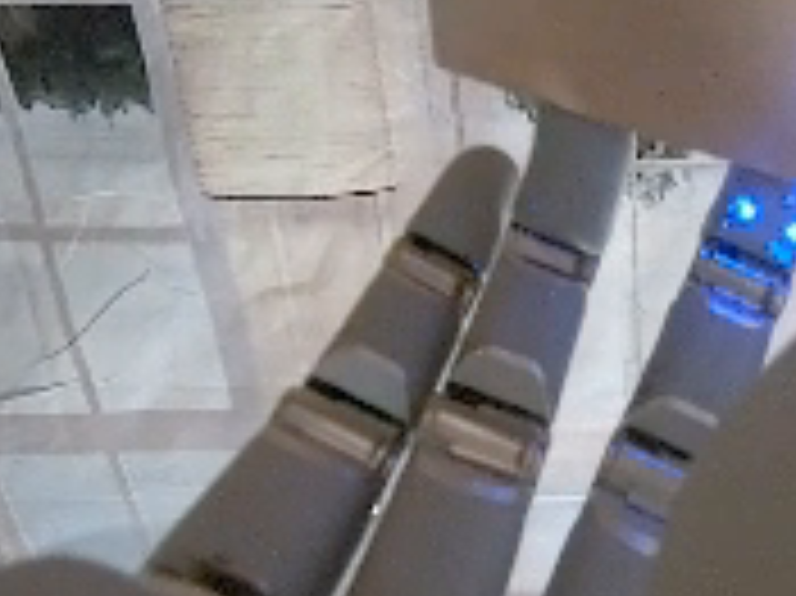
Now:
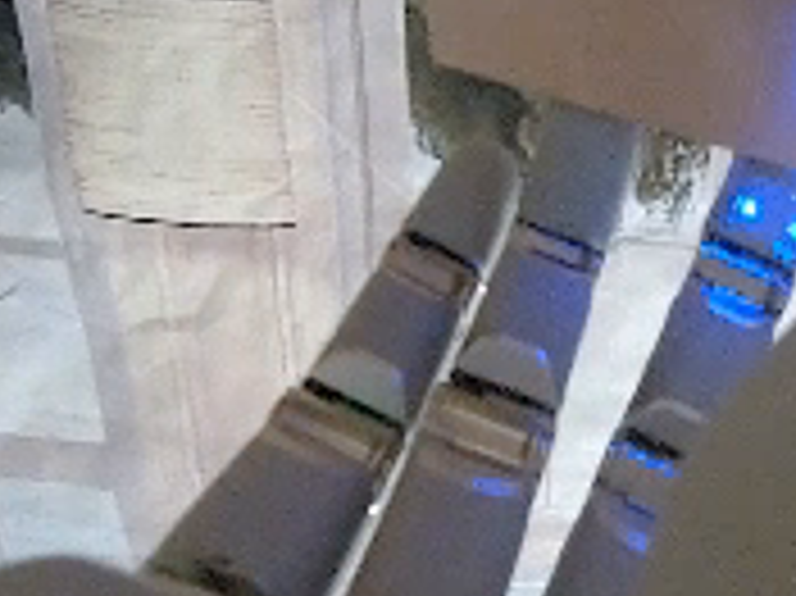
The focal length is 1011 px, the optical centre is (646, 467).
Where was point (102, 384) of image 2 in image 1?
[226, 354]
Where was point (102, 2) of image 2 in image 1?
[212, 1]
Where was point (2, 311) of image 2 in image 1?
[134, 297]
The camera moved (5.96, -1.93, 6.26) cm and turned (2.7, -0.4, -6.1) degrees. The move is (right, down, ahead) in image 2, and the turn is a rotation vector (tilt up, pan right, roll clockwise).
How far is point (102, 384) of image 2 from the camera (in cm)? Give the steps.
Match in image 1: (226, 354)
Lens distortion: small, but non-square pixels can throw off triangulation
Depth by eye ≈ 58.8 cm
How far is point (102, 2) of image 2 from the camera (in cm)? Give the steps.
Match in image 1: (212, 1)
Lens distortion: small, but non-square pixels can throw off triangulation
Depth by eye ≈ 48.8 cm
